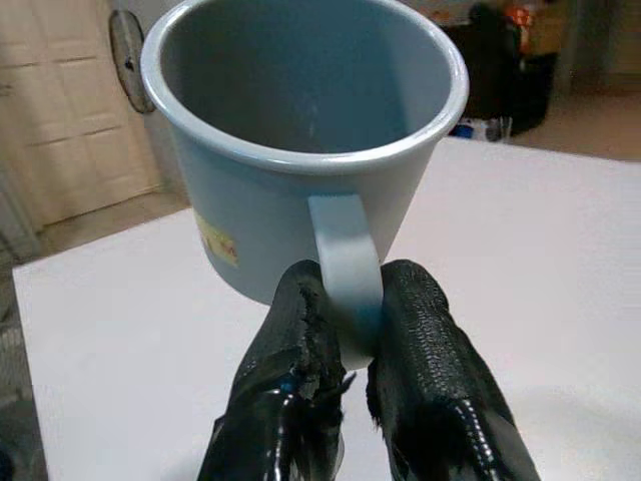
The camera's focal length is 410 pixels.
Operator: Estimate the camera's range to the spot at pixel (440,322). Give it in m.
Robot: 0.067 m
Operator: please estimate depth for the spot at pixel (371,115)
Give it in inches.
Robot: 5.9 in
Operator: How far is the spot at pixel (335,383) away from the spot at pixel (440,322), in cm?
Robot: 2.0 cm
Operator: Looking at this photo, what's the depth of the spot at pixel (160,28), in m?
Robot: 0.106 m
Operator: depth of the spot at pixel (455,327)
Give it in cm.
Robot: 6.8 cm
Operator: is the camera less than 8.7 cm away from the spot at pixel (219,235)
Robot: nope
